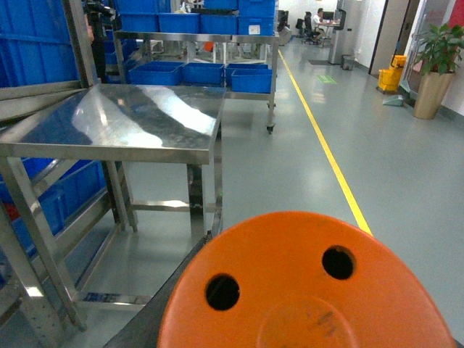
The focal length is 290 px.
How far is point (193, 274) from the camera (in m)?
0.074
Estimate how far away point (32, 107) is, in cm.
87.6
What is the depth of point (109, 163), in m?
1.370
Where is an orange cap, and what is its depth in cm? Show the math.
Location: (304, 291)
Endpoints: (179, 279), (417, 279)
Span in pixels = 417 − 179 = 238 px
True span ≈ 5.7 cm
Depth = focal length × true span / span in pixels = 290 × 5.7 / 238 = 6.9 cm
